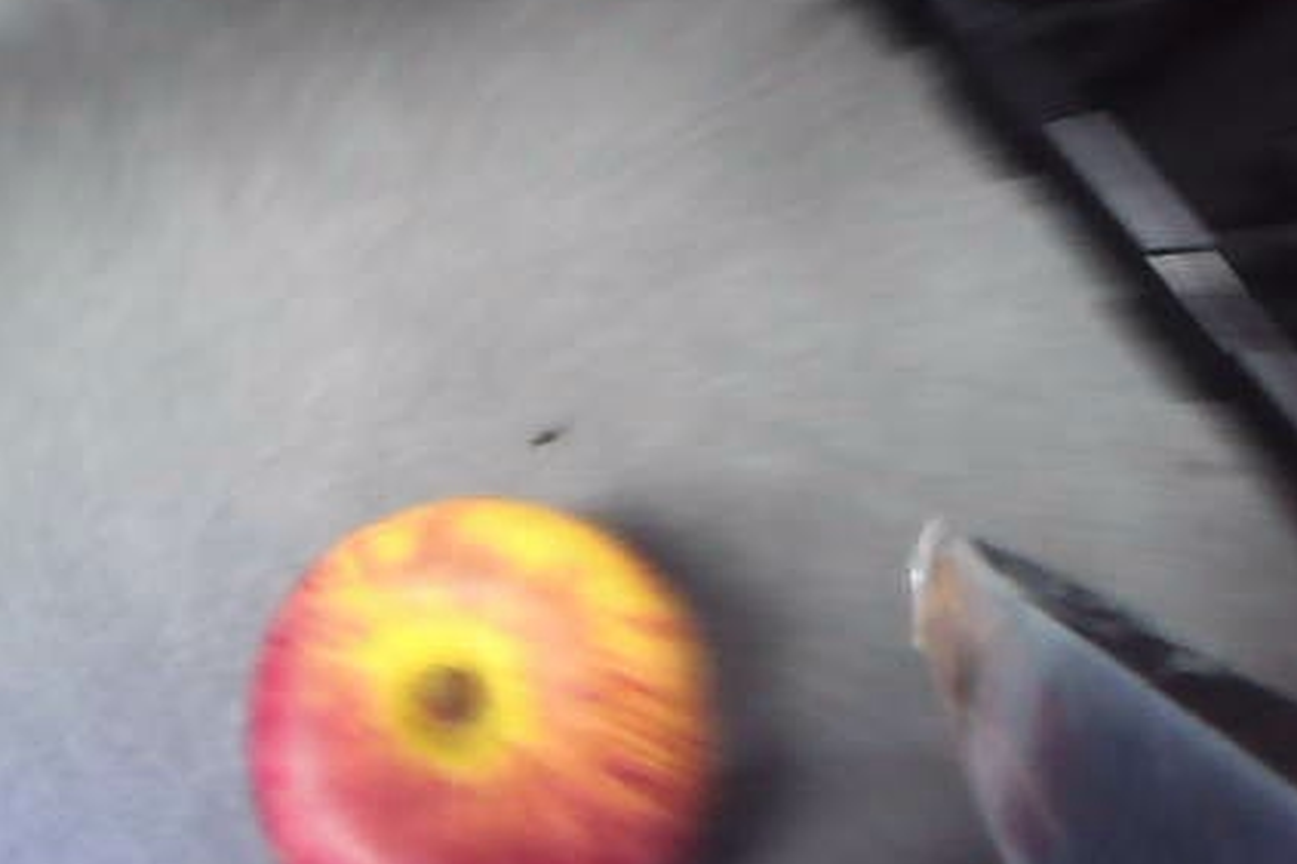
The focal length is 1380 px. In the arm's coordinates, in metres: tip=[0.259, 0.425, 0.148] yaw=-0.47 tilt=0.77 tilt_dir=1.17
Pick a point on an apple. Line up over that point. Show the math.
Apple: at (487, 717)
Going straight down, the gripper lands at: (482, 686)
Error right in the picture: about 0.000 m
Error up in the picture: about -0.005 m
Picture right, in the arm's axes = (cos(yaw), sin(yaw)) = (cos(-0.47), sin(-0.47)) = (0.892, -0.453)
Picture up, in the arm's axes = (-sin(yaw), cos(yaw)) = (0.453, 0.892)
Move = error right * picture right + error up * picture up = 0.000 * (0.892, -0.453) + (-0.005) * (0.453, 0.892) = (-0.002, -0.004) m
Target = tip + move = (0.259, 0.425) + (-0.002, -0.004) = (0.257, 0.421) m
Length of the move = sqrt((-0.002)^2 + (-0.004)^2) = 0.004 m
Lined up to begin with (within 0.02 m)? 0.004 < 0.02, so yes
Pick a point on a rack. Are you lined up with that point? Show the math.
Rack: at (1200, 23)
Going straight down, the gripper lands at: (482, 686)
Error right in the picture: about 0.133 m
Error up in the picture: about 0.119 m
Picture right, in the arm's axes = (cos(yaw), sin(yaw)) = (cos(-0.47), sin(-0.47)) = (0.892, -0.453)
Picture up, in the arm's axes = (-sin(yaw), cos(yaw)) = (0.453, 0.892)
Move = error right * picture right + error up * picture up = 0.133 * (0.892, -0.453) + 0.119 * (0.453, 0.892) = (0.173, 0.046) m
Target = tip + move = (0.259, 0.425) + (0.173, 0.046) = (0.432, 0.471) m
Length of the move = sqrt(0.173^2 + 0.046^2) = 0.179 m
Lined up (within 0.02 m)? 0.179 >= 0.02, so no
